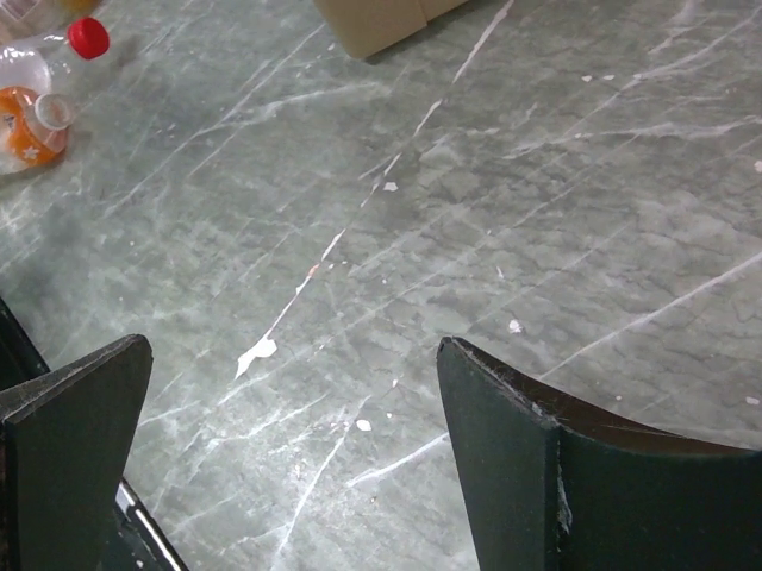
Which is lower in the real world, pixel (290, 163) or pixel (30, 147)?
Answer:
Pixel (290, 163)
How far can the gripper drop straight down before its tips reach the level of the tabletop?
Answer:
Roughly 144mm
